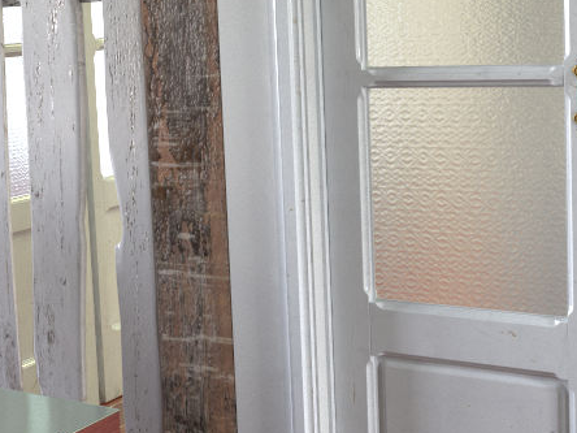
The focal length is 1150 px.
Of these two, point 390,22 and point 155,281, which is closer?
point 390,22

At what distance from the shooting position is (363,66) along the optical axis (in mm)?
2089

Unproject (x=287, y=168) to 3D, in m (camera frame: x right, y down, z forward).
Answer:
(0.00, -0.09, 2.12)

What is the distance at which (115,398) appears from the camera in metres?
3.83

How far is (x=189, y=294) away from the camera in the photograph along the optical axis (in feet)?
7.57

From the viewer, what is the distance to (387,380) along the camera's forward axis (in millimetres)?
2180

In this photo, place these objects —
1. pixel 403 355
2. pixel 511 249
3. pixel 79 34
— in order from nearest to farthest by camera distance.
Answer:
1. pixel 511 249
2. pixel 403 355
3. pixel 79 34

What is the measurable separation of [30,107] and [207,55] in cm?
51

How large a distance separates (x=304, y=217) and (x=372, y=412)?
0.40m

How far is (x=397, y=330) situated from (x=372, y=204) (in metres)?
0.24

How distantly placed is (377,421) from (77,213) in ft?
2.57

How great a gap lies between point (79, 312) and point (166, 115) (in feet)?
1.74

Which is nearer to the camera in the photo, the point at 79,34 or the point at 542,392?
the point at 542,392

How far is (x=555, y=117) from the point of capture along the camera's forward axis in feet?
6.36

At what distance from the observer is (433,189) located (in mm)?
2071

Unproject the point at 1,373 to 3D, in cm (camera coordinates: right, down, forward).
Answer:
(-66, 36, 267)

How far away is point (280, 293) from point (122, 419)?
1605 mm

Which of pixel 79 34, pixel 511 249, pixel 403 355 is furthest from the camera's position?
pixel 79 34

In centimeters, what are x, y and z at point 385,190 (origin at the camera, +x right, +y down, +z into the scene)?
(18, -5, 212)

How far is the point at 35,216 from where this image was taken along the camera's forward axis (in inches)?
100

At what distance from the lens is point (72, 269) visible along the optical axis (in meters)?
2.51

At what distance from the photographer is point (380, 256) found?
2.15 metres
